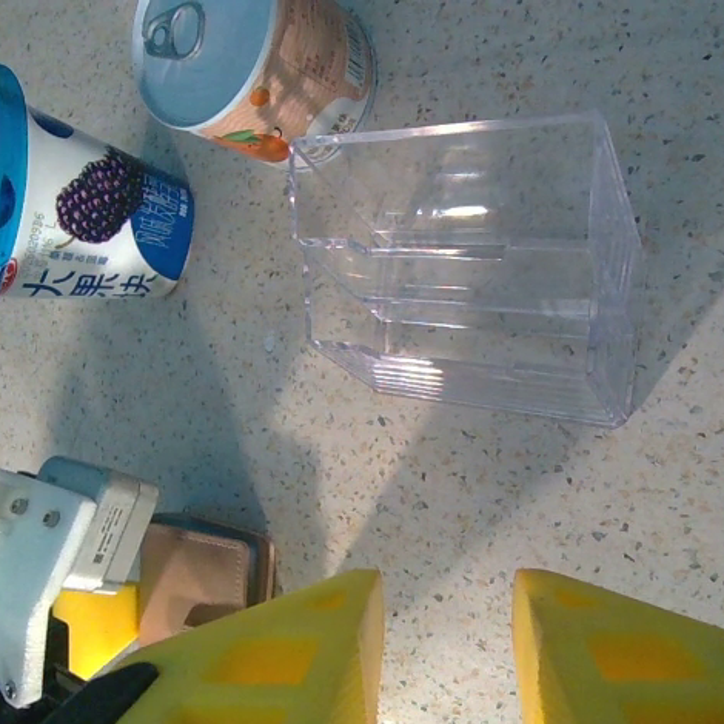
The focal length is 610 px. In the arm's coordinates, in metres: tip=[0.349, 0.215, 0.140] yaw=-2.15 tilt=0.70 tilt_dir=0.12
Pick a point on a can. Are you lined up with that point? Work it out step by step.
Can: at (253, 76)
Going straight down, the gripper lands at: (625, 494)
Error right in the picture ≈ -0.107 m
Error up in the picture ≈ 0.145 m
Picture right, in the arm's axes = (cos(yaw), sin(yaw)) = (cos(-2.15), sin(-2.15)) = (-0.547, -0.837)
Picture up, in the arm's axes = (-sin(yaw), cos(yaw)) = (0.837, -0.547)
Move = error right × picture right + error up × picture up = -0.107 × (-0.547, -0.837) + 0.145 × (0.837, -0.547) = (0.180, 0.010) m
New position = tip + move = (0.349, 0.215) + (0.180, 0.010) = (0.529, 0.225) m
Distance to move = √(0.180² + 0.010²) = 0.180 m
Lined up (within 0.02 m)? 0.180 ≥ 0.02, so no
